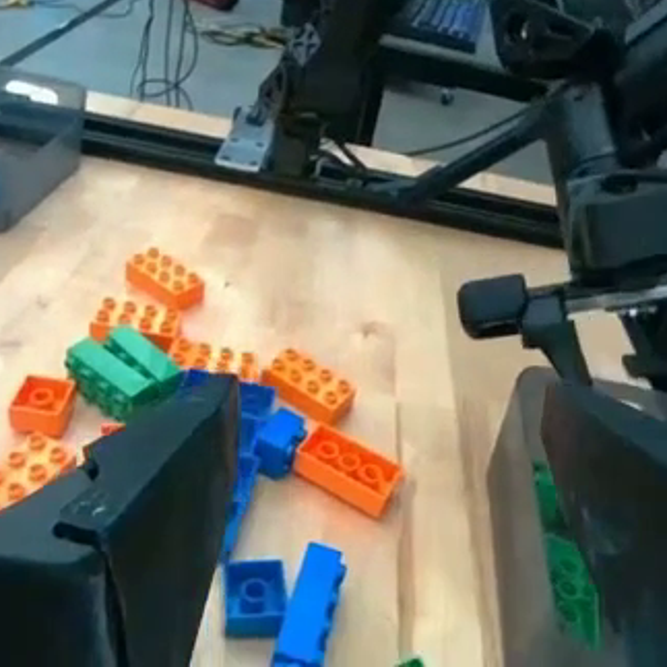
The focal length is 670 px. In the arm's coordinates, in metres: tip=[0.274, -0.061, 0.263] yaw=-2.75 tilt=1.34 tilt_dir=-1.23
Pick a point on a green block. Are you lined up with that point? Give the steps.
Green block: at (568, 612)
Going straight down, the gripper lands: below the picture
Error right in the picture ≈ 0.145 m
Error up in the picture ≈ 0.101 m
Picture right, in the arm's axes = (cos(yaw), sin(yaw)) = (cos(-2.75), sin(-2.75)) = (-0.924, -0.382)
Picture up, in the arm's axes = (-sin(yaw), cos(yaw)) = (0.382, -0.924)
Move = error right × picture right + error up × picture up = 0.145 × (-0.924, -0.382) + 0.101 × (0.382, -0.924) = (-0.095, -0.149) m
Target = tip + move = (0.274, -0.061) + (-0.095, -0.149) = (0.179, -0.210) m
Distance to move = √((-0.095)² + (-0.149)²) = 0.177 m
Lined up (within 0.02 m)? 0.177 ≥ 0.02, so no
